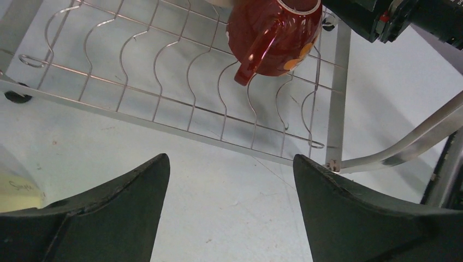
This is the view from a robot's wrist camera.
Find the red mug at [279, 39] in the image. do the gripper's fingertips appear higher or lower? lower
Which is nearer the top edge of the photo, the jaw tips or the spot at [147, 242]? the jaw tips
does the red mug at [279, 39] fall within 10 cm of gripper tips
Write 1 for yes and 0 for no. 0
